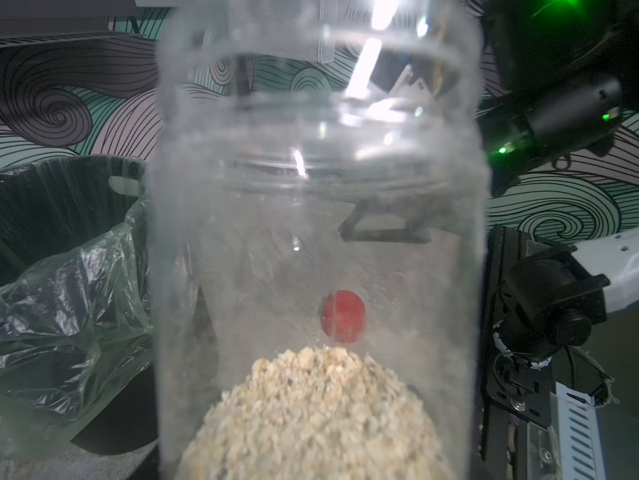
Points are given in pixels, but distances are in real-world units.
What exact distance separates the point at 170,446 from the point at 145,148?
0.608 meters

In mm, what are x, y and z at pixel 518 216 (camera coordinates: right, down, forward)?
(429, -48, 607)

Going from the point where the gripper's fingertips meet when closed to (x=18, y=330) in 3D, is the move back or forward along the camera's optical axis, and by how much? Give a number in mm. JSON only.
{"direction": "forward", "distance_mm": 37}

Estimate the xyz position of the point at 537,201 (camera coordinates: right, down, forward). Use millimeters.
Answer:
(446, -73, 577)

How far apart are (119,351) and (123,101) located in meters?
0.578

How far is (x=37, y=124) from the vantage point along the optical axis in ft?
1.472

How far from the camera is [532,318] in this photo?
315 millimetres

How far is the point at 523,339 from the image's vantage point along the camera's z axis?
355 mm

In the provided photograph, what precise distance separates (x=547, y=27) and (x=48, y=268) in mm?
323

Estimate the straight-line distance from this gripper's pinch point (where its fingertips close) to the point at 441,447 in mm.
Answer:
302

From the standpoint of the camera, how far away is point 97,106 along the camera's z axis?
51.3 cm

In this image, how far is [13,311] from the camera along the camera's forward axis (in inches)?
5.16

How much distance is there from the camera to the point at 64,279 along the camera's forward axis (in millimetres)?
147

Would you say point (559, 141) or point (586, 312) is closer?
point (559, 141)

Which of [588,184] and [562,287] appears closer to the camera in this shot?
[562,287]

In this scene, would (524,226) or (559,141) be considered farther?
(524,226)

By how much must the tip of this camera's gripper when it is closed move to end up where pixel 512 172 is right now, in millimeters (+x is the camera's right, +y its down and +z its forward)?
(155, -101, 125)

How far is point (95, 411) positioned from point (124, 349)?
0.158ft

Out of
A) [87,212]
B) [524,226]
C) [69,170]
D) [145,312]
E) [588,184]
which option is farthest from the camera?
[524,226]

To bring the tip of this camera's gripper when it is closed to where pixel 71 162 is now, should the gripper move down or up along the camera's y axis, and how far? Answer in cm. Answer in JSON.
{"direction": "up", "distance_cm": 12.8}

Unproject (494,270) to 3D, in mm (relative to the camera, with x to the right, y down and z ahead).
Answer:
(317, 52, 507)

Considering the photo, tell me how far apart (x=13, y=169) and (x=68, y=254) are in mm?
192

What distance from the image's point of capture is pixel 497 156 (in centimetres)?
21.7

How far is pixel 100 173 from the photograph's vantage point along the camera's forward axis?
278 millimetres

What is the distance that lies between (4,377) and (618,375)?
0.627 m

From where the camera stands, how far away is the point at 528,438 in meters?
0.312

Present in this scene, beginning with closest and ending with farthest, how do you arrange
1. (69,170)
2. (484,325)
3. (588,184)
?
(69,170) < (484,325) < (588,184)
